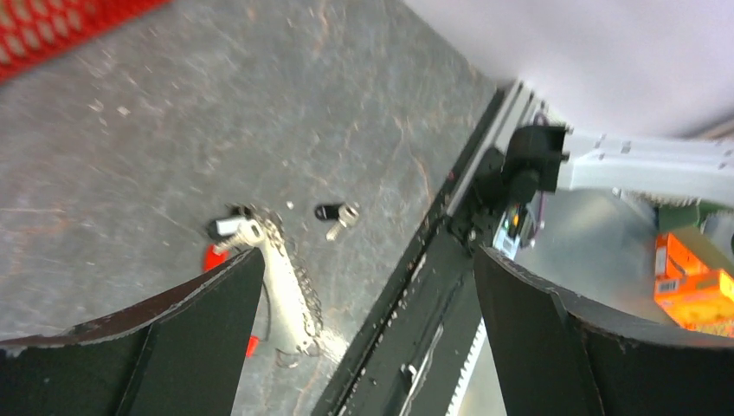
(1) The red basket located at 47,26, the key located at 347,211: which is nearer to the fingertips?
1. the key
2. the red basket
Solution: 1
